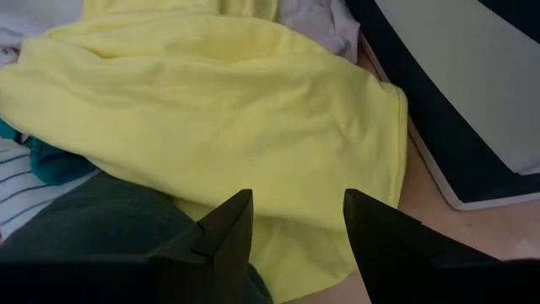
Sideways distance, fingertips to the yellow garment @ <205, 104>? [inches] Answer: left 2.6 in
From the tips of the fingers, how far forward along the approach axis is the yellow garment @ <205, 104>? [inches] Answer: 4.9 in
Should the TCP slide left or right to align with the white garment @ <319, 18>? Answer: right
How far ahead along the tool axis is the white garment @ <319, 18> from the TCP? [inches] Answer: 9.9 in
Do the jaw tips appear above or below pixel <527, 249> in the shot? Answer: above
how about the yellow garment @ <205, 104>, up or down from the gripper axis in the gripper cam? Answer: up
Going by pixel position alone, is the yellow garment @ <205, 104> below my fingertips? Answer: no
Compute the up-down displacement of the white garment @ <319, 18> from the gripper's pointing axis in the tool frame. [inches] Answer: up 3.6 in
